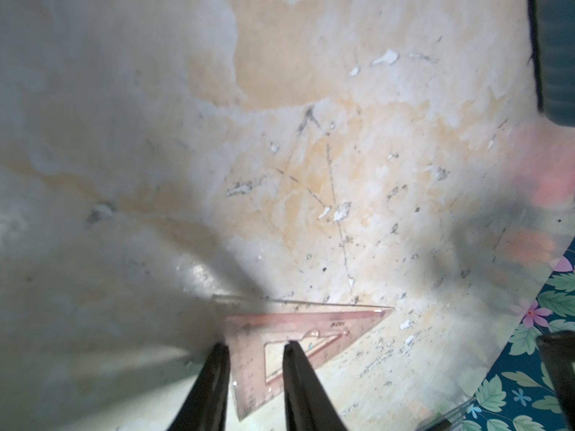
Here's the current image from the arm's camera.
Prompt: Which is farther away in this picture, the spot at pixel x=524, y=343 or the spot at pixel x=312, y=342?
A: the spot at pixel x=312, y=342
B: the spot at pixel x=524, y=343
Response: B

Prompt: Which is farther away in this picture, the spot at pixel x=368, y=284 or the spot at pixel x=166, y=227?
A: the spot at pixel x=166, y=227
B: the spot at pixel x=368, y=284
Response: B

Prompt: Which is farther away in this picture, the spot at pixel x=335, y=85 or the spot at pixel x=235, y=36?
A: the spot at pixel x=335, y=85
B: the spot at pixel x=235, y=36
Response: A

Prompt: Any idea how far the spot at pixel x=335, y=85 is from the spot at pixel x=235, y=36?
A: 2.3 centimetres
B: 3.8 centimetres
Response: B

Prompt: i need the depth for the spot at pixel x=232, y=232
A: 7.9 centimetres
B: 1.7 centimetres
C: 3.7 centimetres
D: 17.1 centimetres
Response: A

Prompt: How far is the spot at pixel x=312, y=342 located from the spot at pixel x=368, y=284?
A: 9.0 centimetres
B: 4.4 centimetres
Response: B

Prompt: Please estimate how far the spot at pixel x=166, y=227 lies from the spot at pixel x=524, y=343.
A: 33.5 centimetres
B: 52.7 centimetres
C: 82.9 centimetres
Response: C

